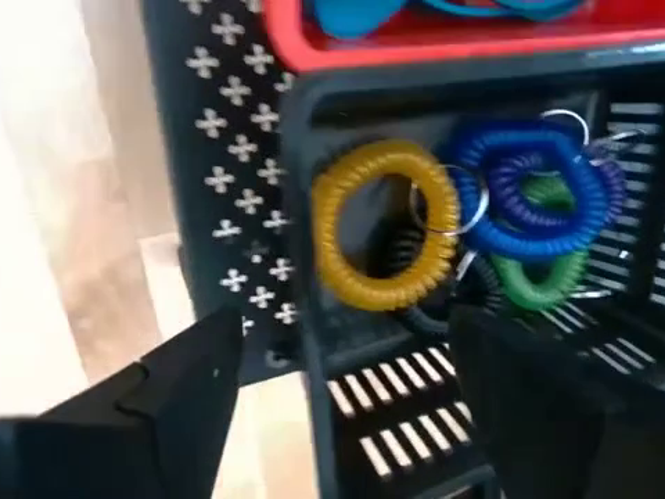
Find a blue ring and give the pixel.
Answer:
[534,240]

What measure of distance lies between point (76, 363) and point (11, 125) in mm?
140

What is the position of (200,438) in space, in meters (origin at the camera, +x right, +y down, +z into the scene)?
(-0.022, 0.032, 0.075)

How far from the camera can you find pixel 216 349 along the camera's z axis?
0.082 meters

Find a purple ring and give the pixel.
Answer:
(610, 187)

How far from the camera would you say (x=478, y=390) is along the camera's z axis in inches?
3.68

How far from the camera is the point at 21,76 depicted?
0.693 ft

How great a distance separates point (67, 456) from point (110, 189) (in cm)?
23.4

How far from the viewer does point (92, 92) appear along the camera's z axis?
0.739 feet

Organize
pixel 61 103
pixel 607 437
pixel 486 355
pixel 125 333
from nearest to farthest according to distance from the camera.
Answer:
pixel 607 437
pixel 486 355
pixel 61 103
pixel 125 333

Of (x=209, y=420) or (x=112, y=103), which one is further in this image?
(x=112, y=103)

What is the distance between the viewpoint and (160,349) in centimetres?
7.7

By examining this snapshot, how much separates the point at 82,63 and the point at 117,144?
0.140 ft

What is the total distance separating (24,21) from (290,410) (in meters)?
0.289

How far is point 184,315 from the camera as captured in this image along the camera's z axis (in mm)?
284

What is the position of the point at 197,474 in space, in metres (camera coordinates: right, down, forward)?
(-0.023, 0.038, 0.074)

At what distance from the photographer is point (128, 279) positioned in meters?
0.264

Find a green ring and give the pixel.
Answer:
(531,289)

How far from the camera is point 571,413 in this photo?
0.220 feet

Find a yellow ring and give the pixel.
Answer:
[333,264]

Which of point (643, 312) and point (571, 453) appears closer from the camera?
point (571, 453)
